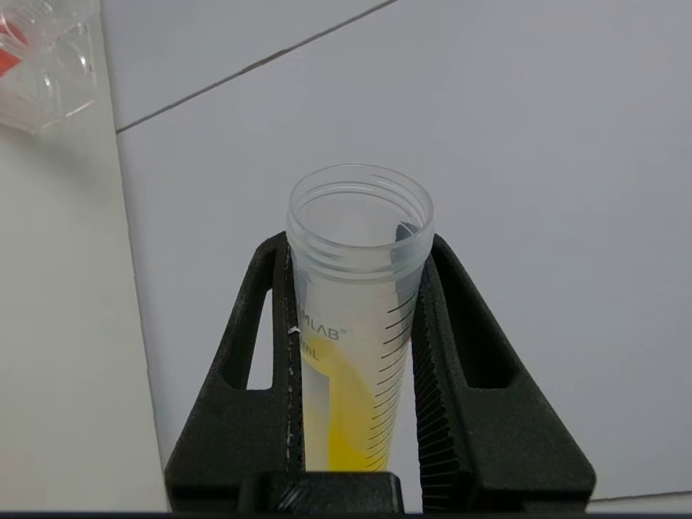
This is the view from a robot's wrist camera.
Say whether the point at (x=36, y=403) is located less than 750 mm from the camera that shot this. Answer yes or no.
Yes.
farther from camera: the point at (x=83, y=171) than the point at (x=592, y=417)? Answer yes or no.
Yes.
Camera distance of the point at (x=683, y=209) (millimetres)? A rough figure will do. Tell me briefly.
The camera depth at the point at (x=683, y=209) is 318 mm.
